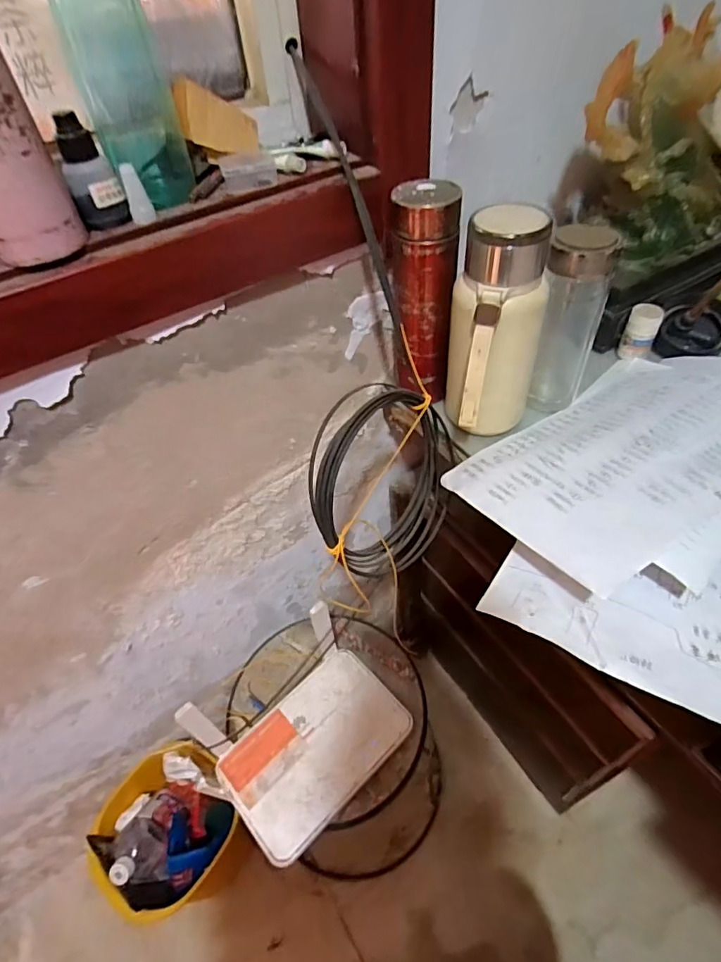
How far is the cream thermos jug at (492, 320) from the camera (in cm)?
47.9
